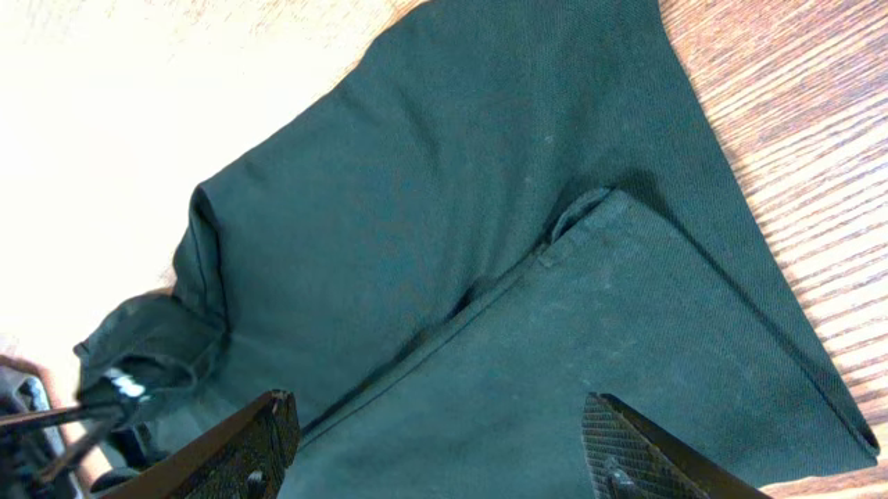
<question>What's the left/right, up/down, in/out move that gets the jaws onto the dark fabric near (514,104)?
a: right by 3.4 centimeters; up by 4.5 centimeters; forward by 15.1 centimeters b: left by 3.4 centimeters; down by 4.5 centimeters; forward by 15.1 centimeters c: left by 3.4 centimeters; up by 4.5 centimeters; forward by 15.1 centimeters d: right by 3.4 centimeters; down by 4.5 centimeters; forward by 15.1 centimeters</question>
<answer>a: right by 3.4 centimeters; up by 4.5 centimeters; forward by 15.1 centimeters</answer>
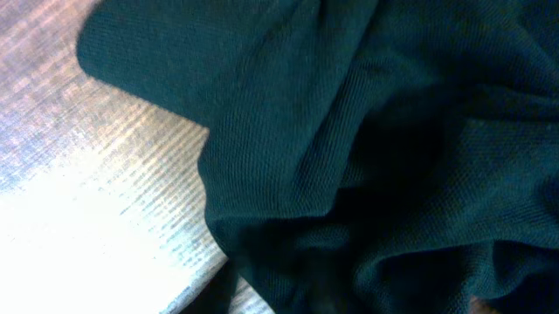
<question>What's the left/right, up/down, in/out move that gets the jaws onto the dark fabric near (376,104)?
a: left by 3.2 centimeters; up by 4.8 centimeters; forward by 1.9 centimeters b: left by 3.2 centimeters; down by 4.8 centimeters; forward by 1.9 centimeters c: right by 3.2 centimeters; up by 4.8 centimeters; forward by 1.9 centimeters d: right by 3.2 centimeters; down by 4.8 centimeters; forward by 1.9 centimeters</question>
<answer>c: right by 3.2 centimeters; up by 4.8 centimeters; forward by 1.9 centimeters</answer>
